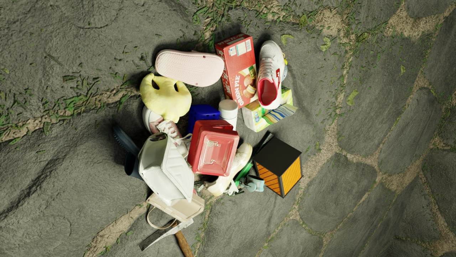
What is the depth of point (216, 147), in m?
0.979
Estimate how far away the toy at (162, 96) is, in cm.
96.2
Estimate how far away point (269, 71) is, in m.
1.060
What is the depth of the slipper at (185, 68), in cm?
99.2
